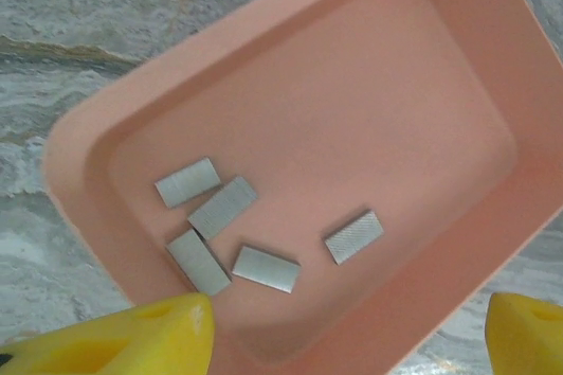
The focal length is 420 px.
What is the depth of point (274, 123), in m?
0.181
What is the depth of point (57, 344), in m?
0.067
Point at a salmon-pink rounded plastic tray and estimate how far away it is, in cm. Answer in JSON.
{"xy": [402, 118], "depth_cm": 19.9}
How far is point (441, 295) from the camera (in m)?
0.158
